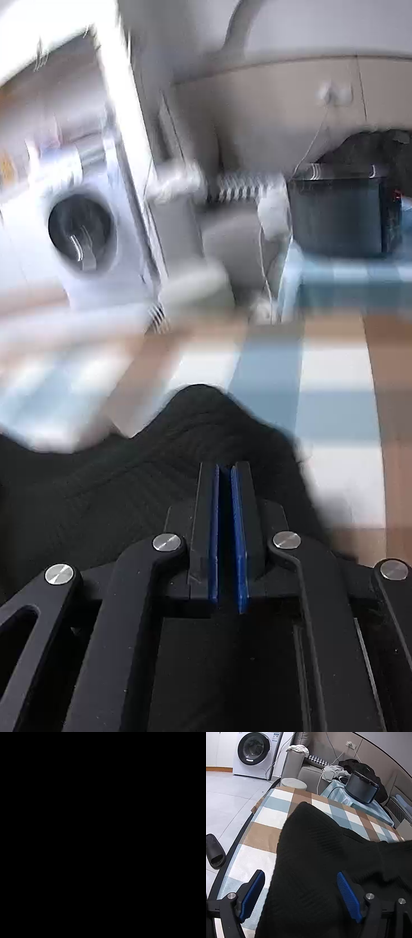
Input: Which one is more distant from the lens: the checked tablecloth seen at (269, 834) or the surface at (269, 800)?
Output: The surface at (269, 800)
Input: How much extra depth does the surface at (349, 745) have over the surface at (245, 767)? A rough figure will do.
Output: 29cm
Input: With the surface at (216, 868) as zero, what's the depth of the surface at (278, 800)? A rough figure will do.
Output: -21cm
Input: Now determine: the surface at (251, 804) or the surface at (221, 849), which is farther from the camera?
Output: The surface at (251, 804)
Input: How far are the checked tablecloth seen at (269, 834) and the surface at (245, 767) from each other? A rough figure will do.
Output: 189cm
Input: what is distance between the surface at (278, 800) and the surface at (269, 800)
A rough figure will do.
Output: 3cm
